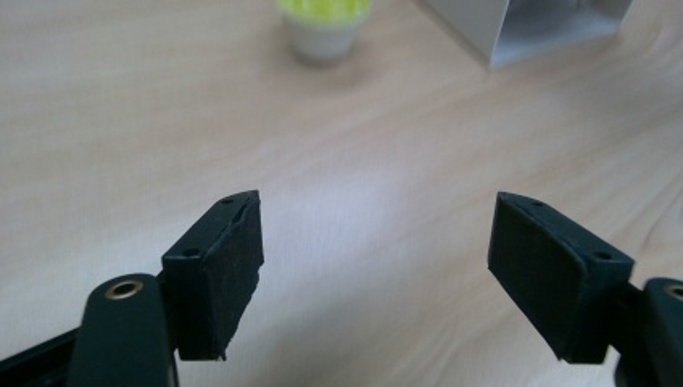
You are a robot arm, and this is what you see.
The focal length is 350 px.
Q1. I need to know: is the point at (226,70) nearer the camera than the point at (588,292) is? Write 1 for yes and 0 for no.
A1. 0

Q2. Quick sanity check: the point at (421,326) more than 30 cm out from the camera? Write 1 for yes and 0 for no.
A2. 0

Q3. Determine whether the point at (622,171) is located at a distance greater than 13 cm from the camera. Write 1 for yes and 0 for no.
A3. 1

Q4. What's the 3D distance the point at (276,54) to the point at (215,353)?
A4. ~19 cm.

